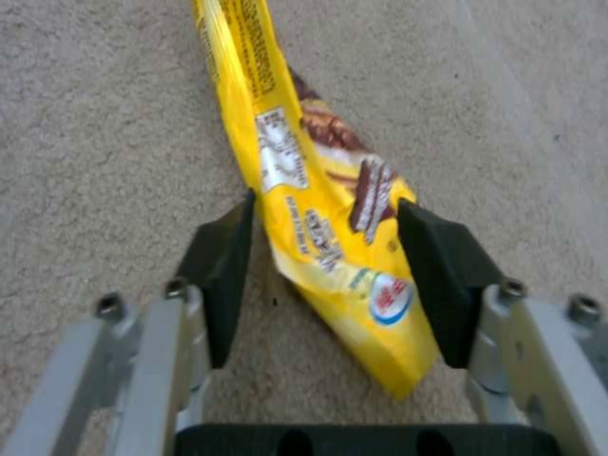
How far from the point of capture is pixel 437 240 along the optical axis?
0.102 m

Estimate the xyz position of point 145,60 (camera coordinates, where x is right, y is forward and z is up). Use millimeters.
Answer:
(-86, 167, 69)

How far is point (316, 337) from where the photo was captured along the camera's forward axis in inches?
6.12

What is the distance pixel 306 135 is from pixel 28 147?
0.402 ft

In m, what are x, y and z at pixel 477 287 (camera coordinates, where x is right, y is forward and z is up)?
(0.049, 0.087, -0.012)

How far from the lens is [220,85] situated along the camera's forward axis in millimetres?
150

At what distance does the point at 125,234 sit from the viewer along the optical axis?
13.6cm

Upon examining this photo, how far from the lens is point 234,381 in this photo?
5.38 inches

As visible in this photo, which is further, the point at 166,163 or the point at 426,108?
the point at 426,108

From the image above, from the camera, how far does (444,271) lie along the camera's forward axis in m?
0.094

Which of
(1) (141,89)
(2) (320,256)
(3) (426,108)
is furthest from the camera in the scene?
(3) (426,108)

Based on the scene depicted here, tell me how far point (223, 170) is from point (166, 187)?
1.13 inches

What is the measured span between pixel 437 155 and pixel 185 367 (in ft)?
0.608

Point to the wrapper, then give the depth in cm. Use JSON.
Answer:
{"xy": [316, 209], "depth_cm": 13.8}

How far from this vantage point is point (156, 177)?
0.148 metres

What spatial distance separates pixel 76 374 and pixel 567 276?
0.832 feet

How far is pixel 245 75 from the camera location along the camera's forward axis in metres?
0.149

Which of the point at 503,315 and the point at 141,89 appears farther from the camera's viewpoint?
the point at 141,89
